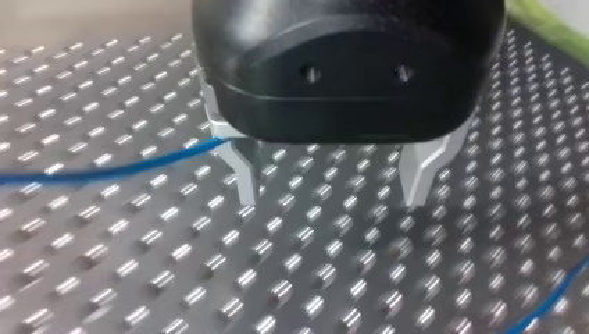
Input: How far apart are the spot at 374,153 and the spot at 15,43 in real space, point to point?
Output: approximately 215 mm
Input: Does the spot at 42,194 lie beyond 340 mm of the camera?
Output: no
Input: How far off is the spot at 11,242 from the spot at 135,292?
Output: approximately 52 mm
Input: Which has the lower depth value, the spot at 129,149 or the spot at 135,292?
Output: the spot at 135,292
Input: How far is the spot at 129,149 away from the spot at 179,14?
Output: approximately 140 mm
